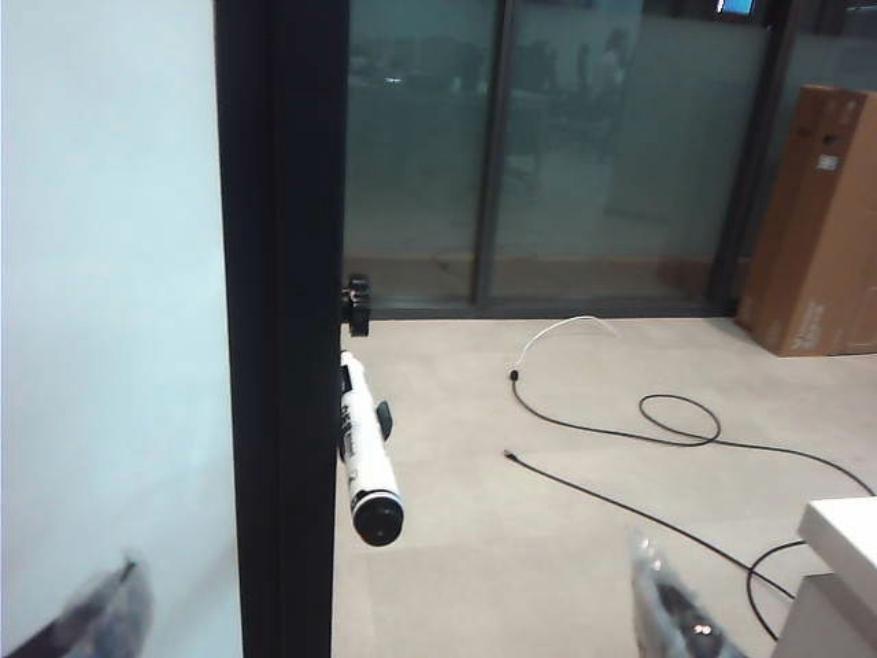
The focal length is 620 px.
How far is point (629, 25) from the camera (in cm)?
216.2
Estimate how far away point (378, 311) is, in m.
2.39
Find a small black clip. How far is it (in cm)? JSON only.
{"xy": [358, 303], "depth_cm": 21.1}
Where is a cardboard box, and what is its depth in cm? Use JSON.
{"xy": [822, 220], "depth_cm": 222.3}
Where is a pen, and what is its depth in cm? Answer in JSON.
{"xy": [363, 461], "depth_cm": 20.3}
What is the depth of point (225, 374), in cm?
21.5
